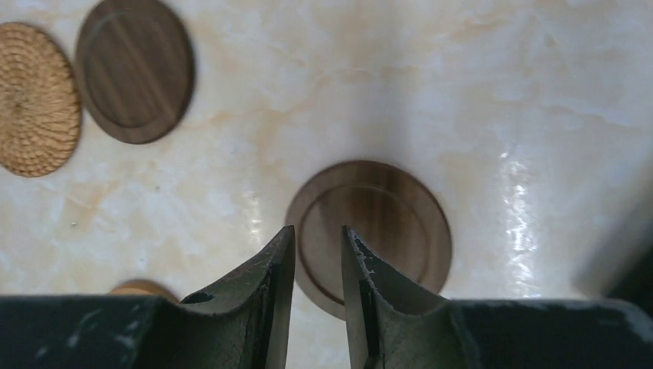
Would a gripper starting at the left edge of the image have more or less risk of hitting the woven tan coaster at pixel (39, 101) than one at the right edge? more
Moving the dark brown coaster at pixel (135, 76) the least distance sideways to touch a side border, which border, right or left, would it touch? left
